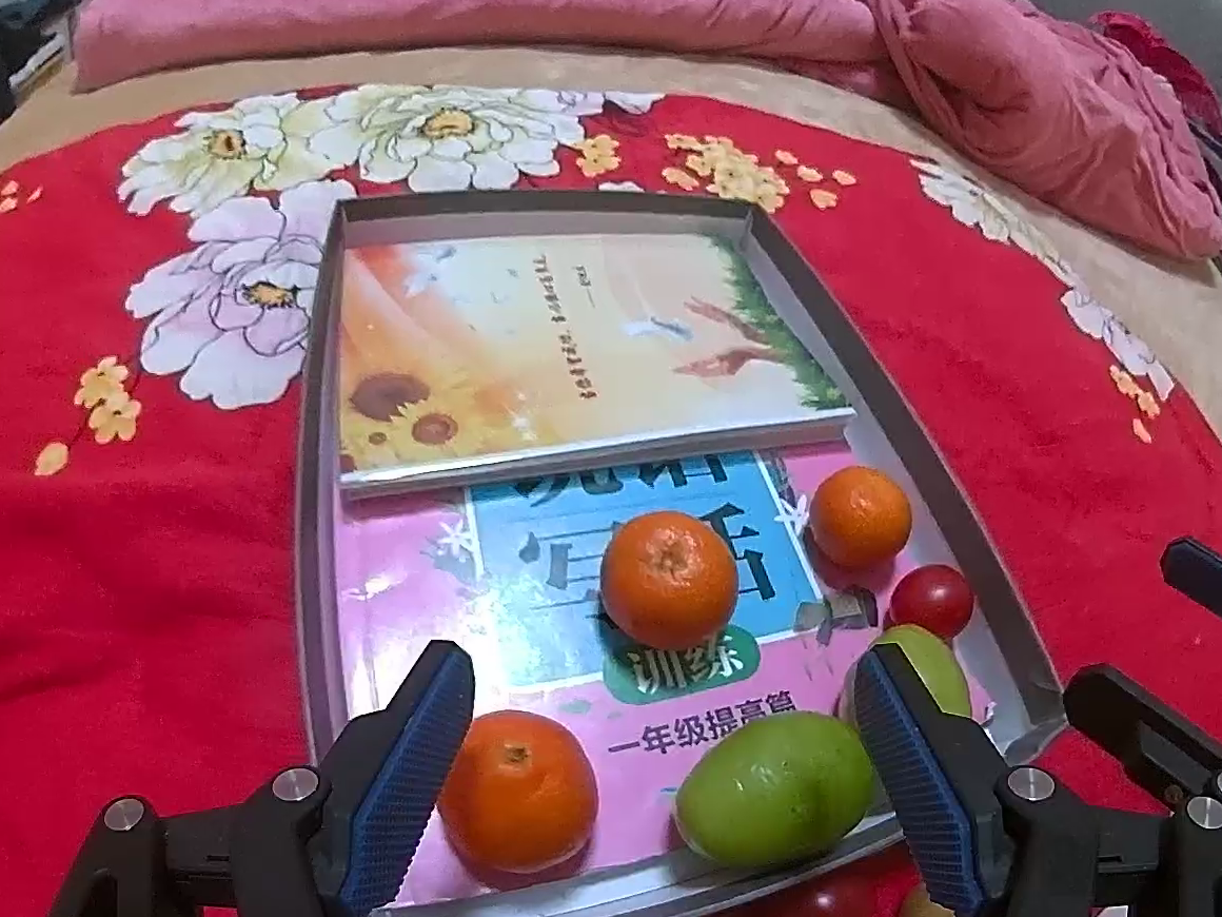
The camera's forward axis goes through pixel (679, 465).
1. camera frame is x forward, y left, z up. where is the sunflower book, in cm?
(24.9, 6.7, 4.9)
